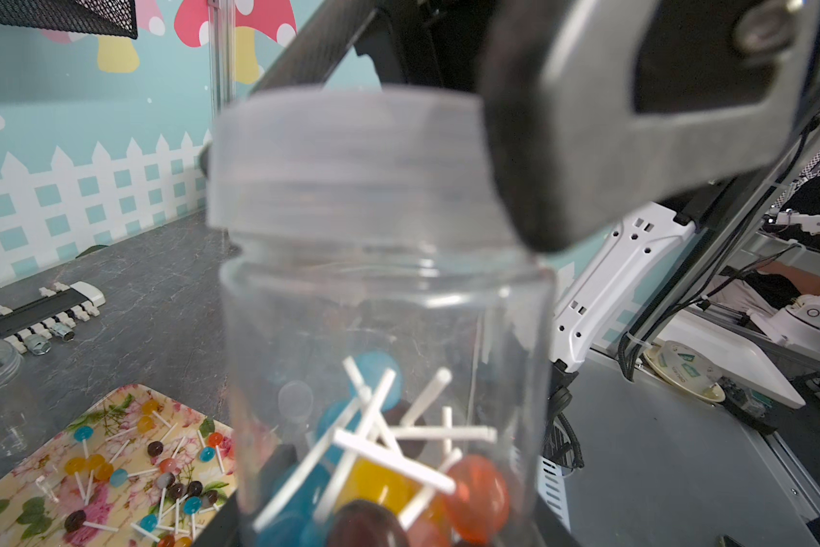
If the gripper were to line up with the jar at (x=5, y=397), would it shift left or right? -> Left.
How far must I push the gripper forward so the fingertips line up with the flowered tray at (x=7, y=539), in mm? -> About 88mm.
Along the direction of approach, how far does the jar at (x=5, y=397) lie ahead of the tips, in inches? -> About 5.7in.
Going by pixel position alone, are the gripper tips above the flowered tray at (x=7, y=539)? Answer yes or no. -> Yes.
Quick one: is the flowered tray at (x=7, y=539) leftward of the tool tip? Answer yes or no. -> Yes.
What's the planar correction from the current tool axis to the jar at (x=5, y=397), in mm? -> 324mm to the left; 121mm down.
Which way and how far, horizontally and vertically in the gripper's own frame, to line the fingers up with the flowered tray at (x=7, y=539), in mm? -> 310mm to the left; 211mm down.
